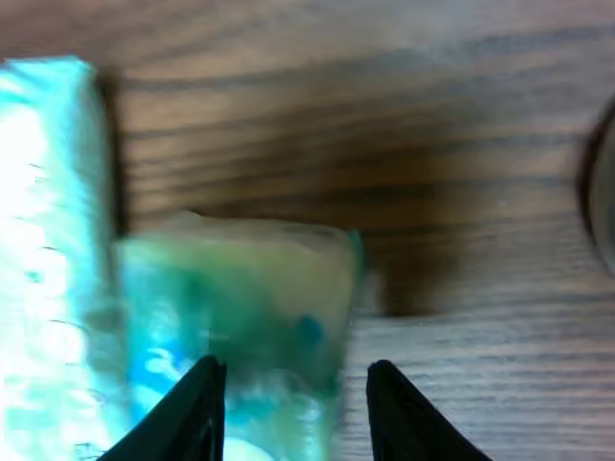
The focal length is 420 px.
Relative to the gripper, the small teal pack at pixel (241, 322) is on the left.
